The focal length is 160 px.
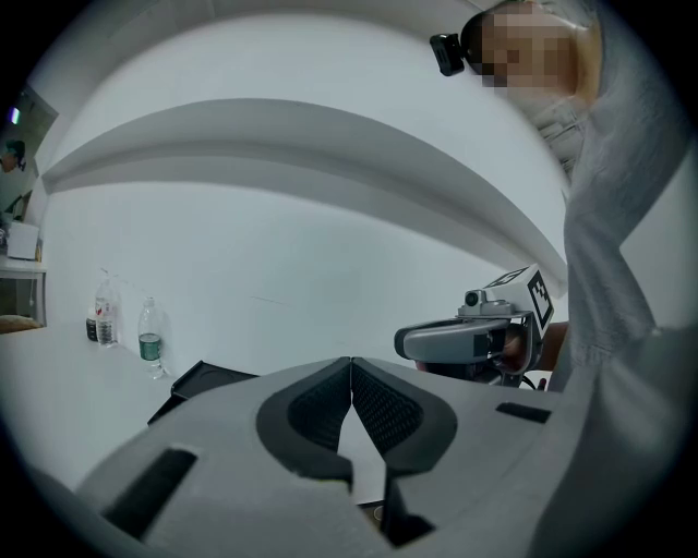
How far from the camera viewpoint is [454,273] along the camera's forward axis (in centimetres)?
47.9

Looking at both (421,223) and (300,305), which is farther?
(421,223)

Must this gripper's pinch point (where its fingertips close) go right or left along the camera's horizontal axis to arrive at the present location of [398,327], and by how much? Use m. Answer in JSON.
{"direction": "right", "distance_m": 0.129}

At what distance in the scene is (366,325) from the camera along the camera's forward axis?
0.415 metres

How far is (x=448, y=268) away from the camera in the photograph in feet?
1.556

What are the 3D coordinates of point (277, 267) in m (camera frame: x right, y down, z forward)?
(-0.169, -0.025, 0.372)

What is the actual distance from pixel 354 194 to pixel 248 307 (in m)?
0.397

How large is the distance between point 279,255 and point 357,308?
231 mm

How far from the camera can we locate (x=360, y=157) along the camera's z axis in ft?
1.284

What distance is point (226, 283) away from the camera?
34.4 cm

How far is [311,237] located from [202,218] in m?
0.300

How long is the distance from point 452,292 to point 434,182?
0.346m

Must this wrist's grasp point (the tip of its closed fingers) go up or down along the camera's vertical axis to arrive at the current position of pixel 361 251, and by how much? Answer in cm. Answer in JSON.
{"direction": "up", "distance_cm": 12.3}

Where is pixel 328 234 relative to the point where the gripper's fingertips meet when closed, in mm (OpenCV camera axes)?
(-58, -161, 288)

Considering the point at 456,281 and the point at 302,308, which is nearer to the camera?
the point at 302,308

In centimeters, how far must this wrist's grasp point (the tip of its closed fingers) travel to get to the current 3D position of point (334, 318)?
29.5

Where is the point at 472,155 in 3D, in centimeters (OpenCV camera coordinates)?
(34.8, -34.7, 33.3)

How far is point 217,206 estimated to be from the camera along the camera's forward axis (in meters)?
0.339

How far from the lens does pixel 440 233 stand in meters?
0.470

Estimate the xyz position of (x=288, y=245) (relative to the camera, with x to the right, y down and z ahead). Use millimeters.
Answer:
(-145, -78, 378)

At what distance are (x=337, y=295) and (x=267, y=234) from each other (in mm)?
227

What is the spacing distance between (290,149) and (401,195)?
0.345 meters

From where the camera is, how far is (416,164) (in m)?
0.368

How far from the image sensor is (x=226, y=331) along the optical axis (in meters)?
0.339

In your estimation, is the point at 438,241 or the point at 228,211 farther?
the point at 438,241
